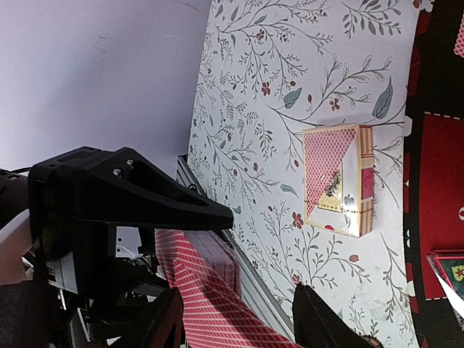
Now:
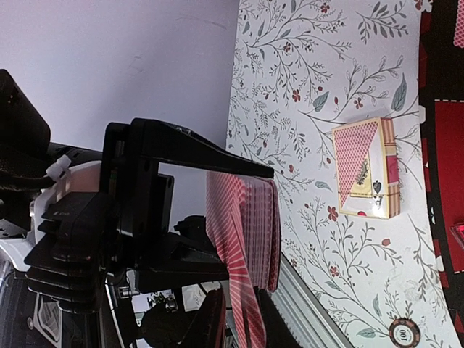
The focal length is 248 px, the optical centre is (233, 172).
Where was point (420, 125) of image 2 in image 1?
[405, 138]
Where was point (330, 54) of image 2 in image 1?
[308, 47]
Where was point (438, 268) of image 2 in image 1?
[408, 292]
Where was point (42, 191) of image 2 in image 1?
moved
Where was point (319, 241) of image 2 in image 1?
[282, 246]
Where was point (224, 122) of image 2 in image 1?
[189, 110]
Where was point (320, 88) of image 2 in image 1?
[292, 83]
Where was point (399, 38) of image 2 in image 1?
[390, 36]
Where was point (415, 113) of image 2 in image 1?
[399, 123]
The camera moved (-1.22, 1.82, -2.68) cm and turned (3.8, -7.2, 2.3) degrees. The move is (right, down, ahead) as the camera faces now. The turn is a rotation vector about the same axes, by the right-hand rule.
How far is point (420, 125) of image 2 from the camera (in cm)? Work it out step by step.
Match in image 1: (405, 138)
Lens distortion: too large to triangulate
Estimated depth ≈ 16.2 cm
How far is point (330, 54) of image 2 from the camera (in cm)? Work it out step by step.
Match in image 1: (308, 47)
Lens distortion: too large to triangulate
Estimated depth ≈ 24.7 cm
